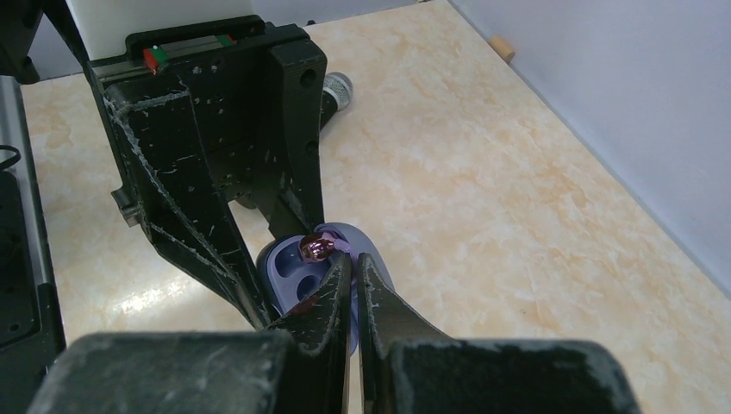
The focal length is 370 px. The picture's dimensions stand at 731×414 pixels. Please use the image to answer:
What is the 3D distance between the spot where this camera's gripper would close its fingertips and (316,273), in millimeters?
22

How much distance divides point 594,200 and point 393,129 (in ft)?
0.99

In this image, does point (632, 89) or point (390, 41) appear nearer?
point (632, 89)

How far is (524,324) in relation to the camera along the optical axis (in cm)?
42.2

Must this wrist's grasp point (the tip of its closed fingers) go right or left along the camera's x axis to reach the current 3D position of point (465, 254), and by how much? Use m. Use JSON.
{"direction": "right", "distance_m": 0.126}

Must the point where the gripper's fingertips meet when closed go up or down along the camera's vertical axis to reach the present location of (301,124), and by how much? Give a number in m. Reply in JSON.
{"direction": "up", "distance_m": 0.056}

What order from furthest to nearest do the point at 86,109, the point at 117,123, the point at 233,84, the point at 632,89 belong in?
the point at 632,89, the point at 86,109, the point at 233,84, the point at 117,123

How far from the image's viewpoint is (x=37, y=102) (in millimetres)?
481

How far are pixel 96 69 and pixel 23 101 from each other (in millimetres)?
523

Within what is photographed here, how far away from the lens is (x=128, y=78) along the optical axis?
0.11m

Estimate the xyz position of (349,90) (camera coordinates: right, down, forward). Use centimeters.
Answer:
(-2.2, -16.5, 51.3)

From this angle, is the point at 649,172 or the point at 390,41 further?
the point at 390,41

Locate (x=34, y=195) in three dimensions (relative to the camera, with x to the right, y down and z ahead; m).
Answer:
(-0.376, -0.016, 0.417)

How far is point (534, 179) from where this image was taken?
1.737 feet

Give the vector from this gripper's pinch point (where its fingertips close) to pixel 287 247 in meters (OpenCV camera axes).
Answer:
(-0.029, -0.005, 0.008)

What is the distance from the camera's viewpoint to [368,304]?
9.2 cm

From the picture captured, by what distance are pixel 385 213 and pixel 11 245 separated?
398mm

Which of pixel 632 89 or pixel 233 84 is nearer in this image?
pixel 233 84

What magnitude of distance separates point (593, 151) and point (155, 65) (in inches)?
25.05

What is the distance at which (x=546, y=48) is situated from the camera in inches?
24.17

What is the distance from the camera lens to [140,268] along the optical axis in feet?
1.29

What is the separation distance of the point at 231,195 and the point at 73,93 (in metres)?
0.46

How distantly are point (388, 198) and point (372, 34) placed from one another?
0.33 meters

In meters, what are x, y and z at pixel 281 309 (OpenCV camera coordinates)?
(-0.035, 0.041, 0.154)

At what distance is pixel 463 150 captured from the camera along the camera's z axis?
0.54 meters

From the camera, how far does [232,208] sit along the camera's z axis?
444mm

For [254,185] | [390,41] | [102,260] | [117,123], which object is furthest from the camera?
[390,41]
